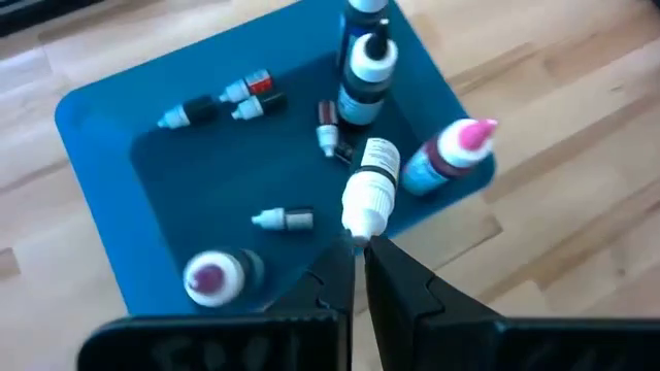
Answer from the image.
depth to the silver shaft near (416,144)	not found
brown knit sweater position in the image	no brown knit sweater in this image
